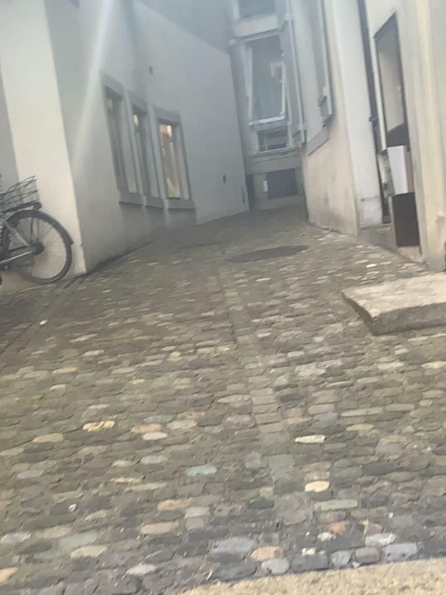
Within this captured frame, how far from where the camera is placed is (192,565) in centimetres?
233

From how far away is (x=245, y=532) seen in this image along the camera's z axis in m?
2.47

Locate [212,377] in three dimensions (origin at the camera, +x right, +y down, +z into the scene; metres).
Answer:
(-0.05, 0.36, 3.89)

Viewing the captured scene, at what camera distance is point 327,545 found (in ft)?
7.67

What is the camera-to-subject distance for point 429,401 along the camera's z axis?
10.7 feet

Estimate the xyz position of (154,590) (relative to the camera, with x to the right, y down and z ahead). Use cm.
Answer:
(-18, 76, 223)

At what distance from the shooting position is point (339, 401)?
133 inches

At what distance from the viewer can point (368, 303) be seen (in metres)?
4.51

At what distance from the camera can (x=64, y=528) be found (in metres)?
2.66

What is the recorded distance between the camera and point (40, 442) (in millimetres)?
3387

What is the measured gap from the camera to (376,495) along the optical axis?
8.48 feet

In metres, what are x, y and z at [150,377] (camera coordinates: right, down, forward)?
(-0.33, 0.37, 4.00)
